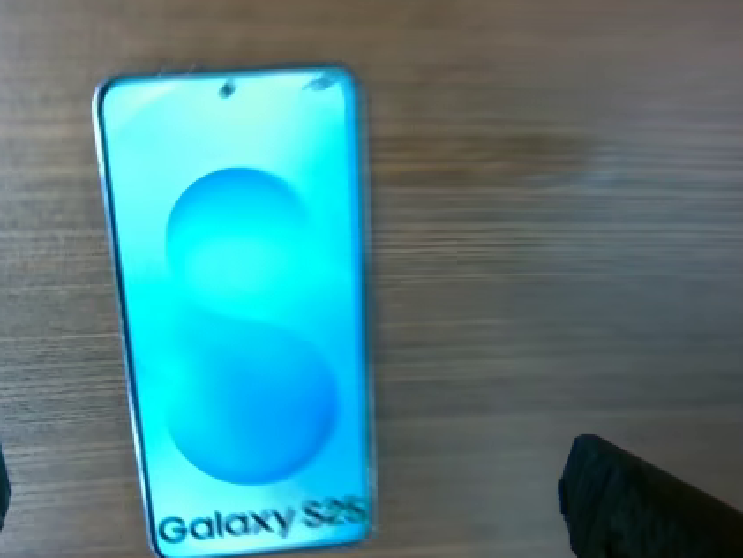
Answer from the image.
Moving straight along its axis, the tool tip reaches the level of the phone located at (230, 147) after 8.8 centimetres.
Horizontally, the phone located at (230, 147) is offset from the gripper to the left.
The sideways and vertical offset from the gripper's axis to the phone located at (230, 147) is 1.6 centimetres to the left and 3.1 centimetres up.
